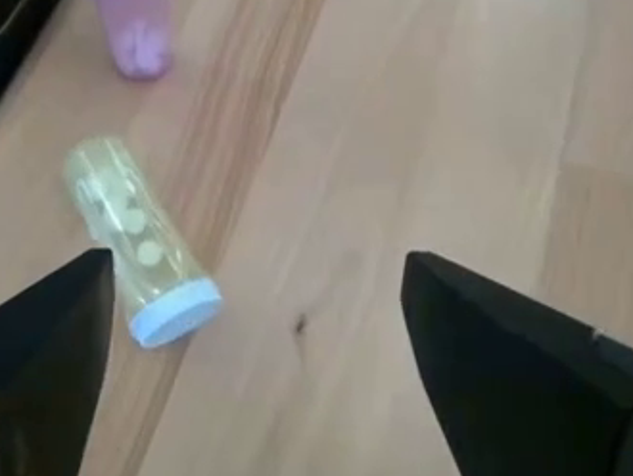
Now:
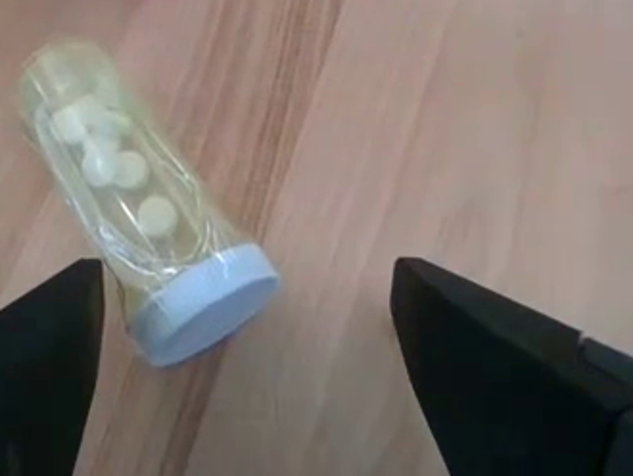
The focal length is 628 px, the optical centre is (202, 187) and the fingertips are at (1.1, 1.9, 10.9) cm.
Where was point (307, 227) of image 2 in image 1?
[244, 267]
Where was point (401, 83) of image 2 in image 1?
[315, 170]
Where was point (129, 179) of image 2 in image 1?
[133, 228]
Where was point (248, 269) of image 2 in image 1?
[203, 293]
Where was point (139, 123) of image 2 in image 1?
[141, 190]
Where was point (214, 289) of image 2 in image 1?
[182, 304]
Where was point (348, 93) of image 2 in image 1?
[279, 175]
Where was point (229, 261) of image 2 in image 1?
[192, 287]
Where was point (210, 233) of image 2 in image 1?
[182, 267]
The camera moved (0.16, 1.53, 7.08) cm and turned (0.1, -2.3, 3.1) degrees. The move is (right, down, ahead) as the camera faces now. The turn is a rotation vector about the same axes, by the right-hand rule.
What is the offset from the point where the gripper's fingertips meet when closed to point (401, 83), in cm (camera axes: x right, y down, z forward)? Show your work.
Match in image 1: (315, 170)
Lens distortion: small
Corrected for the turn = (315, 170) rotated by (-0.1, 2.3, -3.1) degrees = (340, 164)
Parallax in y = 164 - 83 = 81 px
Pixels from centre = 164 - 187 = -23 px
Depth = (focal length * move down - pixels from centre * move ahead) / parallax = (628 * 1.53 - (-23) * 7.08) / 81 = (960.84 - (-162.84)) / 81 = 1123.68 / 81 = 13.9 cm
Right of the camera = (x - centre x) * depth / focal length = (401 - 202) * 13.9 / 628 = 4.4 cm
Down from the camera = (y - centre y) * depth / focal length = (83 - 187) * 13.9 / 628 = -2.3 cm
Offset = (right, down, depth) - fingertips = (4.4, -2.3, 13.9) - (1.1, 1.9, 10.9) = (3.3, -4.2, 3.0) cm
Between the fingers? no
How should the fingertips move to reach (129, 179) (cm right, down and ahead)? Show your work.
Match in image 1: (133, 228)
Lens distortion: small
Corrected for the turn = (133, 228) rotated by (-0.1, 2.3, -3.1) degrees = (161, 232)
Parallax in y = 232 - 179 = 53 px
Pixels from centre = 232 - 187 = 45 px
Depth = (focal length * move down - pixels from centre * move ahead) / parallax = (628 * 1.53 - 45 * 7.08) / 53 = (960.84 - 318.6) / 53 = 642.24 / 53 = 12.1 cm
Right of the camera = (x - centre x) * depth / focal length = (129 - 202) * 12.1 / 628 = -1.4 cm
Down from the camera = (y - centre y) * depth / focal length = (179 - 187) * 12.1 / 628 = -0.2 cm
Offset = (right, down, depth) - fingertips = (-1.4, -0.2, 12.1) - (1.1, 1.9, 10.9) = (-2.5, -2.1, 1.2) cm
Between the fingers? no
